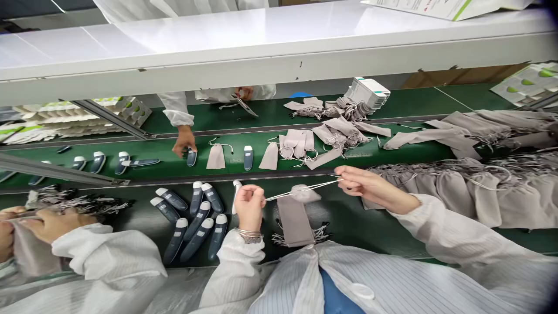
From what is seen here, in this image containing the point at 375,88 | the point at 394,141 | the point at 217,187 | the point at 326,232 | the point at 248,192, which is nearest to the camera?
the point at 248,192

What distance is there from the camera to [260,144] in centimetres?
72.0

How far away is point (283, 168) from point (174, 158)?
0.545 m

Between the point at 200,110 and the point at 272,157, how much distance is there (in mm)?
751

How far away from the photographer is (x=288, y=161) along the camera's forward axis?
0.623 m

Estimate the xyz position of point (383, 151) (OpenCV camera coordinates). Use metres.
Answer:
(0.513, -0.041, 0.653)

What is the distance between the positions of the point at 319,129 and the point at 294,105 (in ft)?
1.022

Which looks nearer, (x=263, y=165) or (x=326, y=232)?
(x=326, y=232)

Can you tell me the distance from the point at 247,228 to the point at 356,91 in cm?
102.9

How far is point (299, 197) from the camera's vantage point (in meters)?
0.319

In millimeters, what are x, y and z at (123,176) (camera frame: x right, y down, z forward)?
(-706, 113, 637)

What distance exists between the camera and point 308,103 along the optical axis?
2.725 ft

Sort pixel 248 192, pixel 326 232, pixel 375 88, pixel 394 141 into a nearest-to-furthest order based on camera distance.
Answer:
pixel 248 192, pixel 326 232, pixel 394 141, pixel 375 88

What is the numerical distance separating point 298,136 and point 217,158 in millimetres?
405

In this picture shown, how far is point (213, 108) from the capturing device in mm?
953

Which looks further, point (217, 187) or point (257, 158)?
point (257, 158)

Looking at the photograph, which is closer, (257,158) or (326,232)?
(326,232)

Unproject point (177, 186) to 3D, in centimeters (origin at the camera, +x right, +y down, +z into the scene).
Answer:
(-43.8, 17.1, 61.3)

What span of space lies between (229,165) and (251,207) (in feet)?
1.235

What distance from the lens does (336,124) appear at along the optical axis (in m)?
0.638

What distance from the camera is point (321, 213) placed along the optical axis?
505 mm

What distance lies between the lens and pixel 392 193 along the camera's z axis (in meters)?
0.252

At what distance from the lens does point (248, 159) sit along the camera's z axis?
2.081 feet
